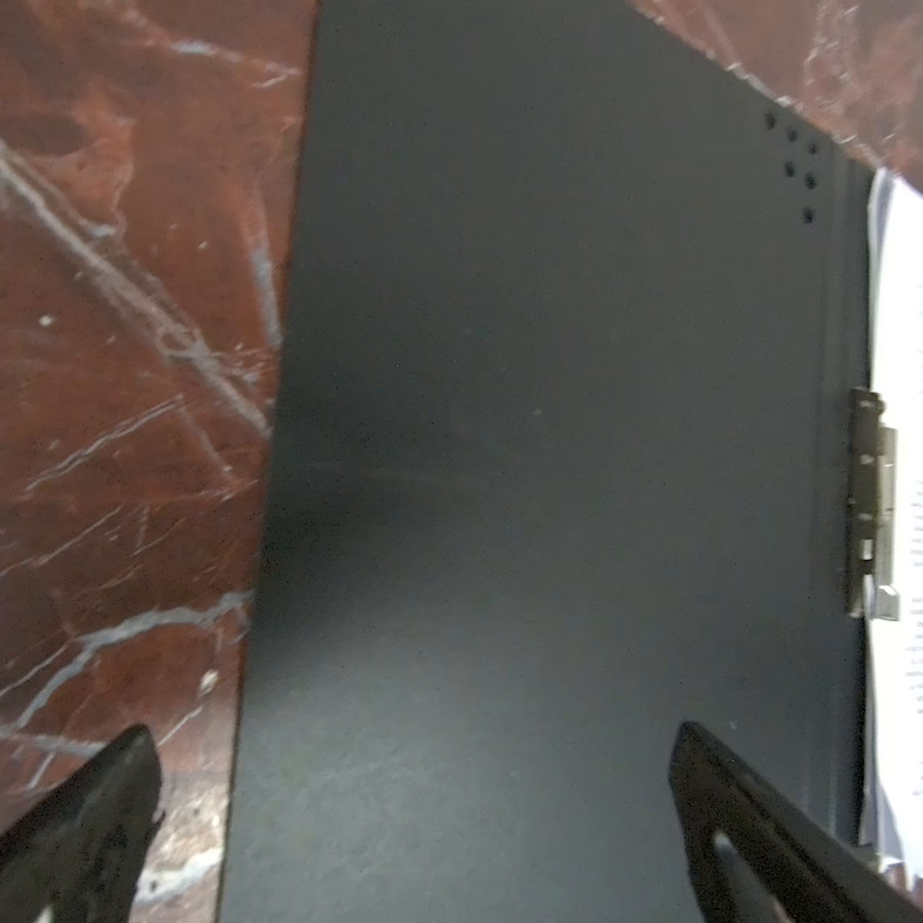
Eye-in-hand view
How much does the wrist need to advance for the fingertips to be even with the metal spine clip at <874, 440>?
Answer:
Something like 15.9 cm.
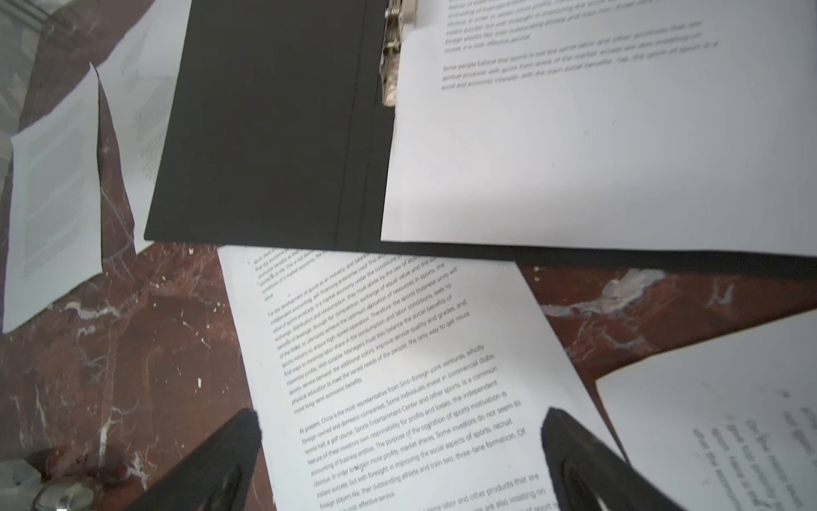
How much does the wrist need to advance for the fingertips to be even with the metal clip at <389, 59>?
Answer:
Something like 19.5 cm.
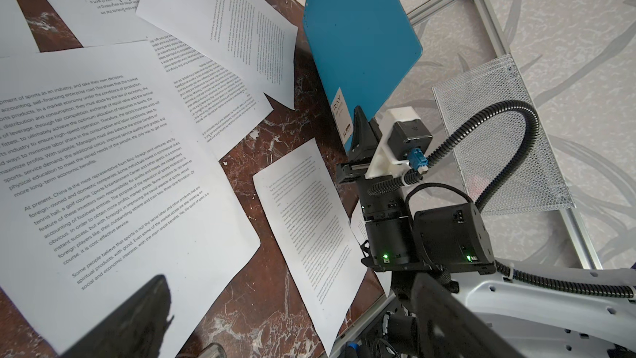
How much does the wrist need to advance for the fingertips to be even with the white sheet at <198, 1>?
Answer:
Something like 39.1 cm.
